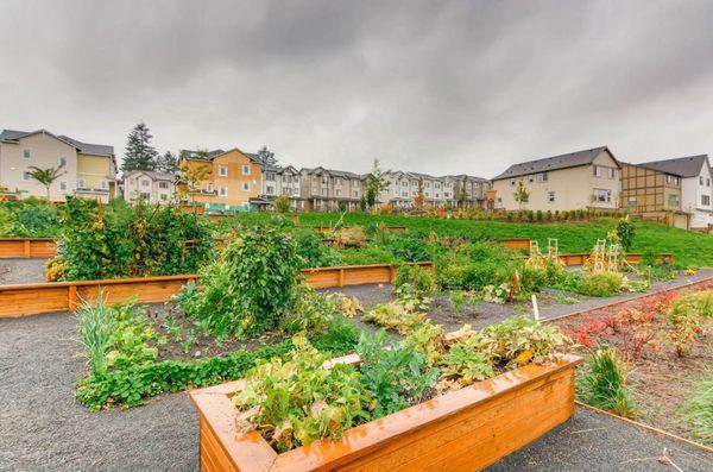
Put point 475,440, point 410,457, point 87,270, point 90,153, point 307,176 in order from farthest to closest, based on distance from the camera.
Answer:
1. point 307,176
2. point 90,153
3. point 87,270
4. point 475,440
5. point 410,457

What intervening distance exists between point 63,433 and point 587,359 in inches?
196

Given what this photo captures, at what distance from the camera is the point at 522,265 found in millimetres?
8656

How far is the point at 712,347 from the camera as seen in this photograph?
4.39m

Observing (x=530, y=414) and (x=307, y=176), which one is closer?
(x=530, y=414)

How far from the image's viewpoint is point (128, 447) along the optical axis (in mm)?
2410

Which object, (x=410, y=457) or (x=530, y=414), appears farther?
(x=530, y=414)

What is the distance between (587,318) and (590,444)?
4144 mm

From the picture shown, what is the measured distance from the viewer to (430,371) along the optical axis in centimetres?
253

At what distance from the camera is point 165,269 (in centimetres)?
676

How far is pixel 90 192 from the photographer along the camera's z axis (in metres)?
39.6

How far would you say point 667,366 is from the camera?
12.8ft

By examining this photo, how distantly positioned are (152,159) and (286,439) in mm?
70908

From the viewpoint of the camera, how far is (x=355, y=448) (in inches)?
61.6

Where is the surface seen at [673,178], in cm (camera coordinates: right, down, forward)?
(3810, -686, 4141)

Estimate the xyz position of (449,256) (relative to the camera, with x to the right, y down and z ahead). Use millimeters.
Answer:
(2543, 551, 9383)

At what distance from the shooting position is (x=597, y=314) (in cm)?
630

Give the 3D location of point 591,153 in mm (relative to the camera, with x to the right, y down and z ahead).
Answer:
(24849, -8682, 36438)

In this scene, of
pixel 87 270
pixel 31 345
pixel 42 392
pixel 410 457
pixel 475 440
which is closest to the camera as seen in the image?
pixel 410 457

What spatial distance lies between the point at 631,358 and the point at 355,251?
25.6ft

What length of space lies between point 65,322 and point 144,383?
2903 mm

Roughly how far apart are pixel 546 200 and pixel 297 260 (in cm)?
4245

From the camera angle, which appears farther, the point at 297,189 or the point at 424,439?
the point at 297,189
